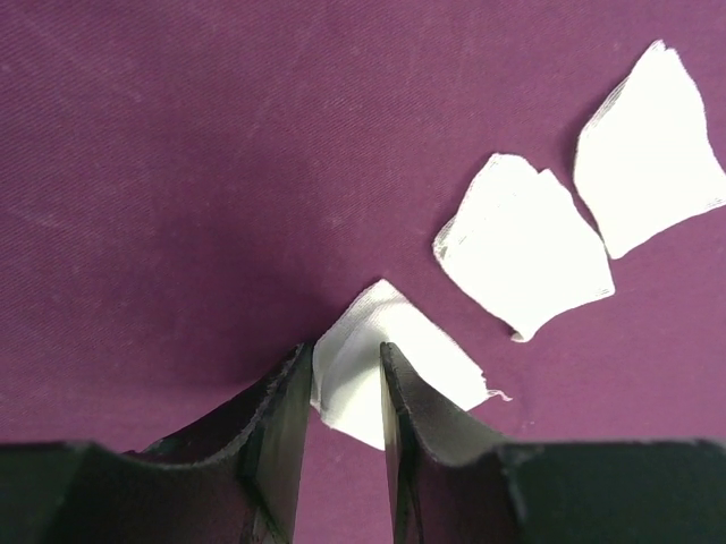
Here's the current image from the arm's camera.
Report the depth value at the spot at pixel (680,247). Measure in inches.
About 7.3 inches.
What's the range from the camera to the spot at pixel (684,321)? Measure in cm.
It's 21.0 centimetres away.
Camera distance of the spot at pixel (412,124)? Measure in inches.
The spot at pixel (412,124) sits about 4.8 inches away.
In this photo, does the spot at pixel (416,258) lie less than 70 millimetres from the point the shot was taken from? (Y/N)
N
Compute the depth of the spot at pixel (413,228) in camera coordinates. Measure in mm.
The spot at pixel (413,228) sits about 138 millimetres away.
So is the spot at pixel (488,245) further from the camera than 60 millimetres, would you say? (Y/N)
Y
